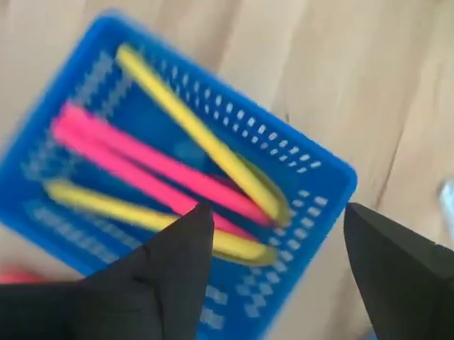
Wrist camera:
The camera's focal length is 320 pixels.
What vertical correction in the tool frame aligns the tool tip with the yellow marker at (129, 59)? 1.8 inches up
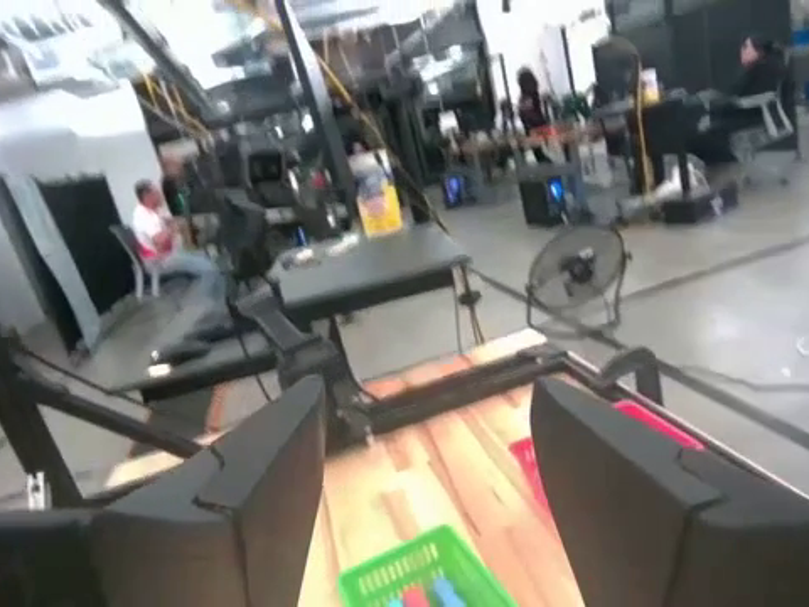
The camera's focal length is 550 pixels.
What vertical correction in the tool frame aligns the tool tip with the green tray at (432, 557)? 12.9 inches down
